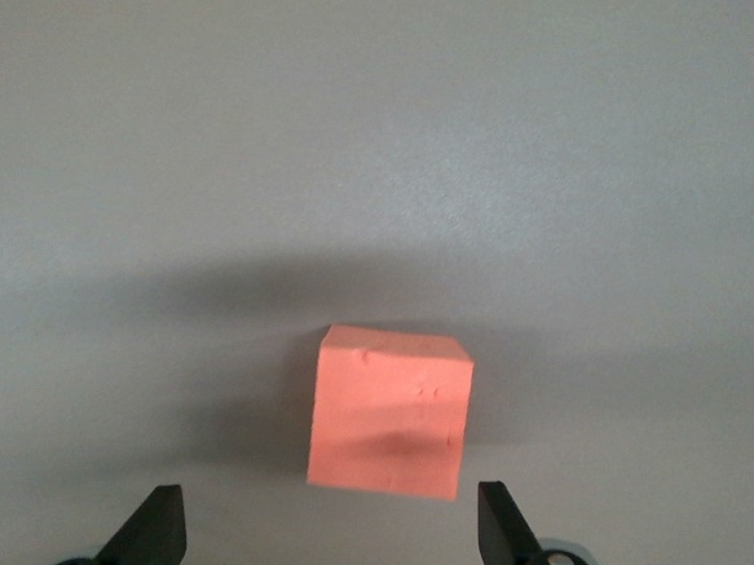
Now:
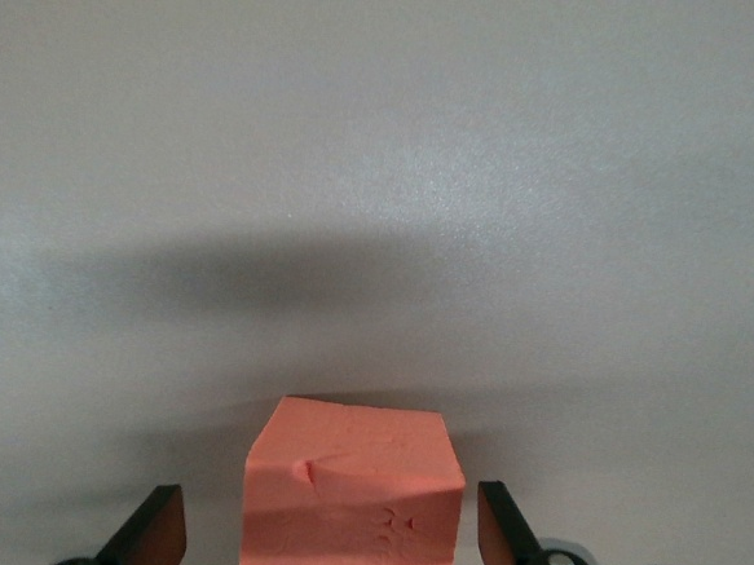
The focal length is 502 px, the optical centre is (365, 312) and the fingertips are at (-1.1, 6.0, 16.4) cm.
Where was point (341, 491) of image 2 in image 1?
[386, 368]
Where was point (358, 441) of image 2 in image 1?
[395, 346]
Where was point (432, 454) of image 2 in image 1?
[449, 355]
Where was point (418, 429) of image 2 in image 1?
[438, 341]
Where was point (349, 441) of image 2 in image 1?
[388, 346]
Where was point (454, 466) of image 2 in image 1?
[467, 356]
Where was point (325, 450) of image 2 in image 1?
[372, 347]
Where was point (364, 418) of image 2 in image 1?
[395, 338]
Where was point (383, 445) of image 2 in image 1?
[413, 347]
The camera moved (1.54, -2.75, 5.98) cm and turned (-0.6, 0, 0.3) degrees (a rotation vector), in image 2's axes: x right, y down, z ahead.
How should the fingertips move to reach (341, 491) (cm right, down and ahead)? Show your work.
Match in image 1: (386, 368)
Lens distortion: small
With the camera's turn undone = (386, 368) rotated by (0.6, 0, -0.3) degrees = (386, 363)
Disparity in y = 363 − 491 = -128 px
Pixels from centre = 363 − 312 = 51 px
Depth = (focal length × move down − pixels from centre × move ahead) / disparity = (502 × (-2.75) − 51 × 5.98) / (-128) = (-1380.5 − 304.98) / (-128) = -1685.48 / (-128) = 13.2 cm
Right of the camera = (x − centre x) × depth / focal length = (341 − 365) × 13.2 / 502 = -0.6 cm
Down from the camera = (y − centre y) × depth / focal length = (491 − 312) × 13.2 / 502 = 4.7 cm
From the fingertips = (right, down, depth) − fingertips = (-0.6, 4.7, 13.2) − (-1.1, 6.0, 16.4) = (0.5, -1.3, -3.2) cm
Between the fingers? maybe
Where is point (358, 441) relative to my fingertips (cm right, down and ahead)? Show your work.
Match in image 1: (395, 346)
Lens distortion: small
With the camera's turn undone = (395, 346) rotated by (0.6, 0, -0.3) degrees = (395, 341)
Disparity in y = 341 − 441 = -100 px
Pixels from centre = 341 − 312 = 29 px
Depth = (focal length × move down − pixels from centre × move ahead) / disparity = (502 × (-2.75) − 29 × 5.98) / (-100) = (-1380.5 − 173.42) / (-100) = -1553.92 / (-100) = 15.5 cm
Right of the camera = (x − centre x) × depth / focal length = (358 − 365) × 15.5 / 502 = -0.2 cm
Down from the camera = (y − centre y) × depth / focal length = (441 − 312) × 15.5 / 502 = 4.0 cm
From the fingertips = (right, down, depth) − fingertips = (-0.2, 4.0, 15.5) − (-1.1, 6.0, 16.4) = (0.9, -2.0, -0.9) cm
Between the fingers? no
